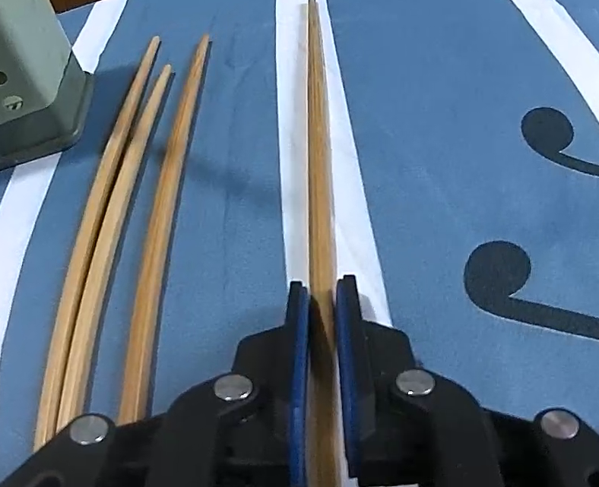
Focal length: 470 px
Q: Guess how far the spot at pixel 283,160 is from the lens.
A: 6.7in
Q: Between the spot at pixel 34,427 and the spot at pixel 250,137, which is at greater depth?
A: the spot at pixel 250,137
Q: Is the spot at pixel 36,339 located more distant from the camera compared to the spot at pixel 545,426? True or false?
A: true
Q: the depth at the spot at pixel 279,114?
A: 7.2in
Q: How much distance separates the camera from the spot at pixel 296,291?
A: 4.7in
Q: how far is it the spot at pixel 250,137 to the spot at pixel 296,291
A: 3.2in
